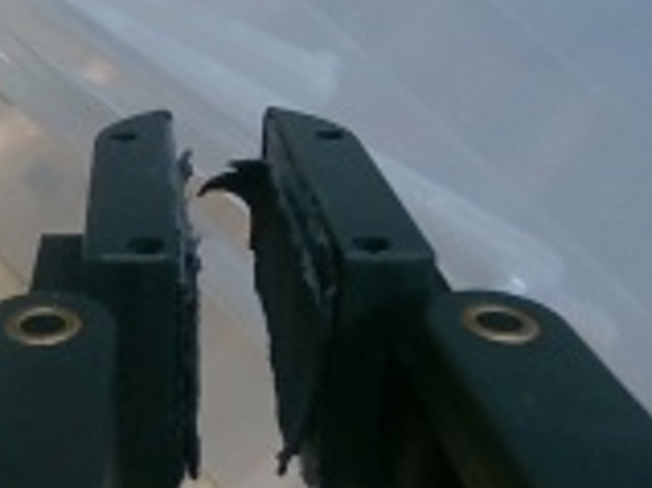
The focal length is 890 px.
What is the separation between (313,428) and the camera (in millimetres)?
90

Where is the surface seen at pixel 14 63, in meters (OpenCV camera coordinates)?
(-0.065, -0.037, 0.176)

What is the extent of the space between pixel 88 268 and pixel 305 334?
23 millimetres

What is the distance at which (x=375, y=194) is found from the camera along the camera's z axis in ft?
0.32

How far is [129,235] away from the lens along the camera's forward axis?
0.09 m

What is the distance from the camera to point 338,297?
0.279 feet

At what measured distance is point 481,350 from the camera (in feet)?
0.25

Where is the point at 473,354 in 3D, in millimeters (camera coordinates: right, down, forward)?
(11, 9, 75)

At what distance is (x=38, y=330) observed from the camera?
75 millimetres

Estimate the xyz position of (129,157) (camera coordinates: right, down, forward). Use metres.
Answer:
(-0.023, -0.010, 0.102)

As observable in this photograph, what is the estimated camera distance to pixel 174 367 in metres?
0.09

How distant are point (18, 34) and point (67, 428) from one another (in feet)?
0.44

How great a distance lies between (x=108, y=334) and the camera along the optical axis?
73 mm

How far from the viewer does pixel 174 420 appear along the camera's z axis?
0.09 meters

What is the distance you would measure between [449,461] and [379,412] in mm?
13
